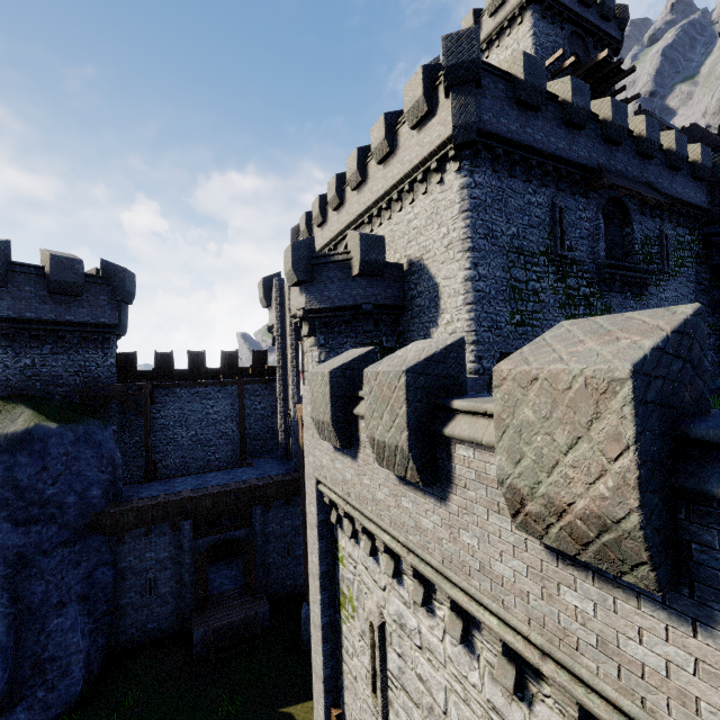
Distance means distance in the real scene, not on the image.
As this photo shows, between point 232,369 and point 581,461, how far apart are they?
24.2 m

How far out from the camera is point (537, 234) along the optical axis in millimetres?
15523

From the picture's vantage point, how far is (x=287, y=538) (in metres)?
18.1

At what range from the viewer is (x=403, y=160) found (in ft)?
55.2

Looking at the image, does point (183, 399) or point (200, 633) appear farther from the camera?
point (183, 399)

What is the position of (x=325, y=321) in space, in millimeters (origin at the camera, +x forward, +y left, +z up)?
(17438, 1662, 1880)

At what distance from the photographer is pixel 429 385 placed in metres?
5.52

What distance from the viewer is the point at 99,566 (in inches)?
563

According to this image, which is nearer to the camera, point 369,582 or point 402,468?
point 402,468

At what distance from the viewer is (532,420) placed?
3.42m

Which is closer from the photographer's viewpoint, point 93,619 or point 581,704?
point 581,704

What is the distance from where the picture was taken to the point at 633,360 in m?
2.72

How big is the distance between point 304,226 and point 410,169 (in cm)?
1371

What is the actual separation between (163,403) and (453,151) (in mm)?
20611

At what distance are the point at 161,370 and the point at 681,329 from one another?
25.1 m

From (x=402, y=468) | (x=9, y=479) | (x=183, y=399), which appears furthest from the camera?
(x=183, y=399)

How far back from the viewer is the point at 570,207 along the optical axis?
1666 cm

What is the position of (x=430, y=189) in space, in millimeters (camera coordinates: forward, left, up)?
(15727, -3072, 7446)

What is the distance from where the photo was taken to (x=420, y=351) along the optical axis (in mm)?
6008

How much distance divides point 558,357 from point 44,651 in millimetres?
18589

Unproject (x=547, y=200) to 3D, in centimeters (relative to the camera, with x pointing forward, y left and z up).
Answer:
(1591, -828, 703)

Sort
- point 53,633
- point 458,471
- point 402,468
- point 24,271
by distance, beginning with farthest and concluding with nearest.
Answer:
point 24,271
point 53,633
point 402,468
point 458,471

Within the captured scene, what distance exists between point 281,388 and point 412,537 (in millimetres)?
16888
